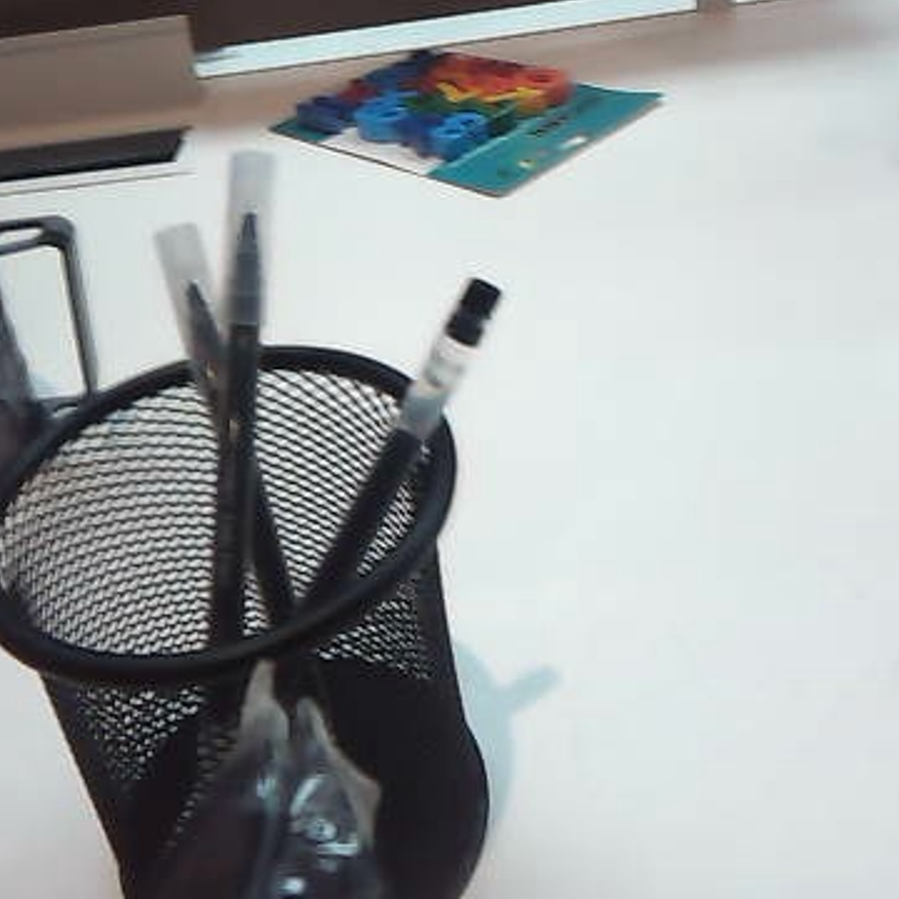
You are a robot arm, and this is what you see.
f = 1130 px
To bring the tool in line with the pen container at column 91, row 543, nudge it left.
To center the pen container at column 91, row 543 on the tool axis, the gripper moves 5.7 cm left and 8.7 cm down.
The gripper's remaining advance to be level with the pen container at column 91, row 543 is 11.3 cm.
